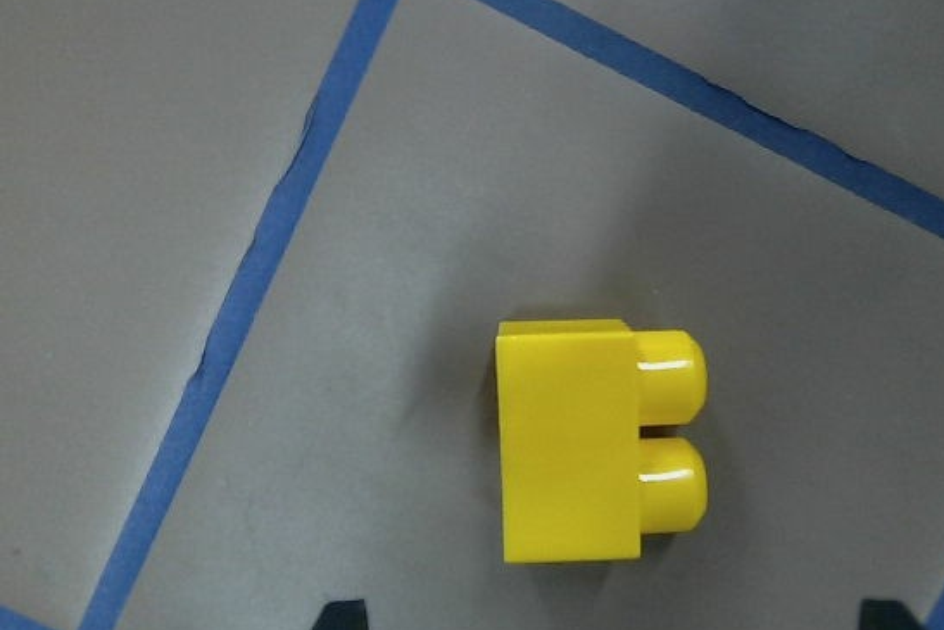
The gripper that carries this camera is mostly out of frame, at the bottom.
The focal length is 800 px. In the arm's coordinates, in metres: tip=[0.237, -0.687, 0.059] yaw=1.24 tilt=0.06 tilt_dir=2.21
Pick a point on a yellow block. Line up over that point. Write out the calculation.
Yellow block: pixel (589, 485)
Going straight down, the gripper lands at: (597, 530)
Offset right in the picture ≈ -0.002 m
Offset up in the picture ≈ 0.012 m
Picture right, in the arm's axes = (cos(yaw), sin(yaw)) = (cos(1.24), sin(1.24)) = (0.325, 0.946)
Picture up, in the arm's axes = (-sin(yaw), cos(yaw)) = (-0.946, 0.325)
Move = offset right × picture right + offset up × picture up = -0.002 × (0.325, 0.946) + 0.012 × (-0.946, 0.325) = (-0.012, 0.002) m
Target = tip + move = (0.237, -0.687) + (-0.012, 0.002) = (0.225, -0.685) m
Distance to move = √((-0.012)² + 0.002²) = 0.012 m
Lined up before moving (within 0.02 m)? 0.012 < 0.02, so yes
